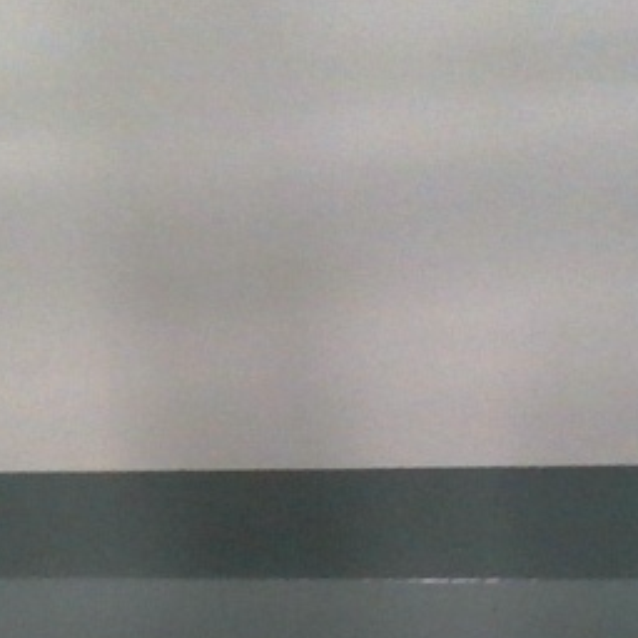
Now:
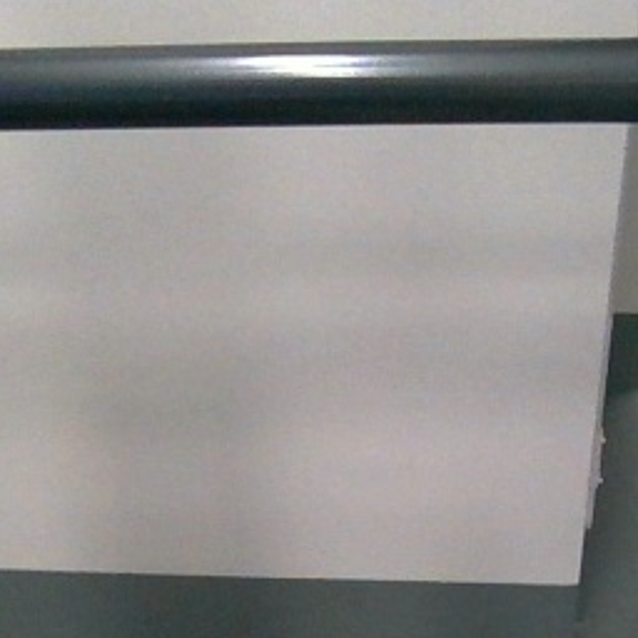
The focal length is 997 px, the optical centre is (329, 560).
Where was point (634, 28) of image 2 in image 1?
out of view
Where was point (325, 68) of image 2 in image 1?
out of view
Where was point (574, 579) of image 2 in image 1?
out of view
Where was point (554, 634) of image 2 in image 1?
out of view
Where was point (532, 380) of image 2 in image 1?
out of view
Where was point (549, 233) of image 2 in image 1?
out of view
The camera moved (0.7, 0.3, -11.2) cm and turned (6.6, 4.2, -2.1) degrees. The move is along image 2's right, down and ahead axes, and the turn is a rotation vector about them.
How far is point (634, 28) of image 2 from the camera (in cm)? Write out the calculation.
Same point in image 1: out of view, so can't triangulate
Depth ≈ 70.0 cm
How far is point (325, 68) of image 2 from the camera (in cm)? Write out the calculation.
Same point in image 1: out of view, so can't triangulate
Depth ≈ 30.3 cm
